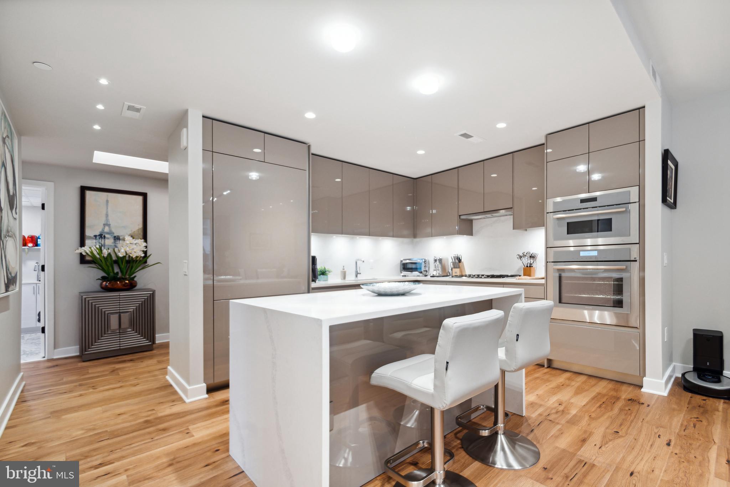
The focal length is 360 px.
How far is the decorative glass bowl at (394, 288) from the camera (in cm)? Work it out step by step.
Endpoints: (361, 284), (420, 284)
True span: about 34.5 cm
Span in pixels = 420 - 361 = 59 px
Depth = focal length * true span / span in pixels = 360 * 34.5 / 59 = 210.5 cm
